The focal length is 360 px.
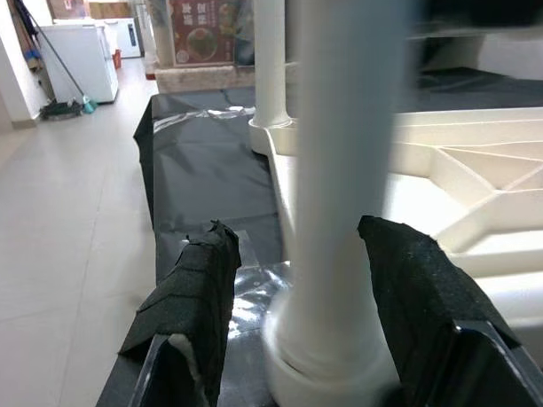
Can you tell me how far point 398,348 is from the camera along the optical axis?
7.7cm

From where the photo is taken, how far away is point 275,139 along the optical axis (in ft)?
1.361

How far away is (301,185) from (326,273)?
32mm

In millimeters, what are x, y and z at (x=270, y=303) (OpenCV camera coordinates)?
(-1, 61, 218)

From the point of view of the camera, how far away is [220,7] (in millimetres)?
1060

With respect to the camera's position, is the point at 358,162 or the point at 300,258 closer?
the point at 358,162

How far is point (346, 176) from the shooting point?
11.4cm

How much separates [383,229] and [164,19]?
1.154 m

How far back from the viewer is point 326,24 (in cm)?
10.1

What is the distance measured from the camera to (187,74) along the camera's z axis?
1.086 metres

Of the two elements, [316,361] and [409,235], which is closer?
[409,235]

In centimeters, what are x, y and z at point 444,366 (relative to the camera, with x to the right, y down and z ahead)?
(3.0, 2.9, 6.3)

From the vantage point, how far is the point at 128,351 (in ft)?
0.201

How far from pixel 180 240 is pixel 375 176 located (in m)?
0.200

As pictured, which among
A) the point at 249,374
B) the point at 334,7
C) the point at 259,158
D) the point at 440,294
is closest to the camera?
the point at 440,294

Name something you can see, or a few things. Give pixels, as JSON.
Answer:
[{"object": "crumpled clear plastic bag", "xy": [248, 304]}]

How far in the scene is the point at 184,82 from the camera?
1093 millimetres

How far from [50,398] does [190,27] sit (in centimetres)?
106.1
